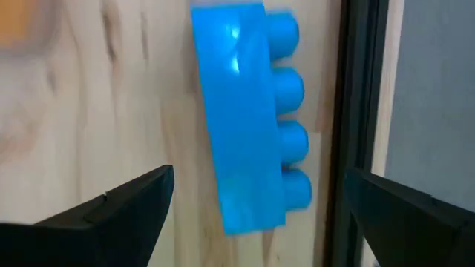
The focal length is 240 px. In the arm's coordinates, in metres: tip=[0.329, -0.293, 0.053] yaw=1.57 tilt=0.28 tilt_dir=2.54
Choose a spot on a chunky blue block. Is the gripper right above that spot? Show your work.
Chunky blue block: pixel (256, 144)
Spot straight below the gripper: (247, 158)
Error right in the image: about 0.005 m
Error up in the image: about 0.008 m
Image right, in the arm's axes = (cos(yaw), sin(yaw)) = (cos(1.57), sin(1.57)) = (0.001, 1.000)
Image up, in the arm's axes = (-sin(yaw), cos(yaw)) = (-1.000, 0.001)
Move = error right * image right + error up * image up = 0.005 * (0.001, 1.000) + 0.008 * (-1.000, 0.001) = (-0.008, 0.005) m
New position = tip + move = (0.329, -0.293) + (-0.008, 0.005) = (0.321, -0.288) m
Distance to move = sqrt((-0.008)^2 + 0.005^2) = 0.009 m
Lined up (within 0.02 m)? 0.009 < 0.02, so yes
